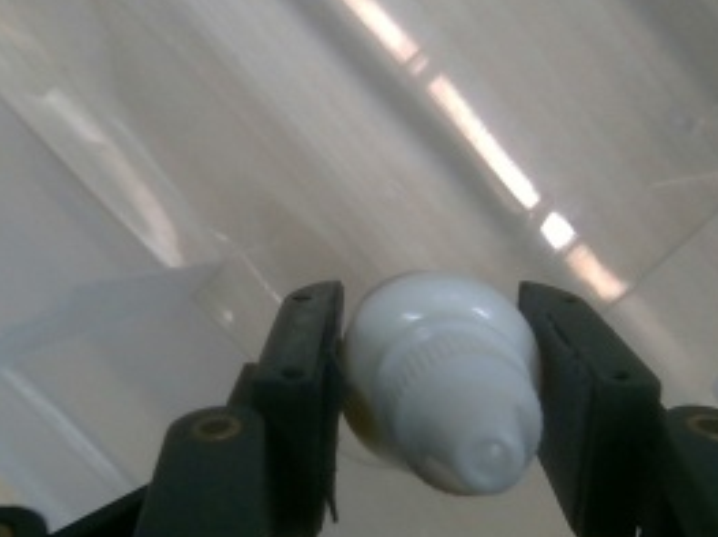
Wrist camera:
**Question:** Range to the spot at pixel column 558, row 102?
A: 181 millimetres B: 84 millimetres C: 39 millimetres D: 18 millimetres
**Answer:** A: 181 millimetres

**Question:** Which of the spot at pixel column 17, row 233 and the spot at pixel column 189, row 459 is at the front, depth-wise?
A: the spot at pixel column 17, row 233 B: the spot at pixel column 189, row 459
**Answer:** B: the spot at pixel column 189, row 459

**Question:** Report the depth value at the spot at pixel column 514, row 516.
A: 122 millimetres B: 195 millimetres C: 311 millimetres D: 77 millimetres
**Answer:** B: 195 millimetres

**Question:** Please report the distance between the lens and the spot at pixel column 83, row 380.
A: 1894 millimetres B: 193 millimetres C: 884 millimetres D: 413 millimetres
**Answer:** B: 193 millimetres

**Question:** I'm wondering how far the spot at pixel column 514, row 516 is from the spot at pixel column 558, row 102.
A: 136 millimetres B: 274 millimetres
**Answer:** A: 136 millimetres

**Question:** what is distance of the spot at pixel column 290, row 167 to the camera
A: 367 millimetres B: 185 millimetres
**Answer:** B: 185 millimetres

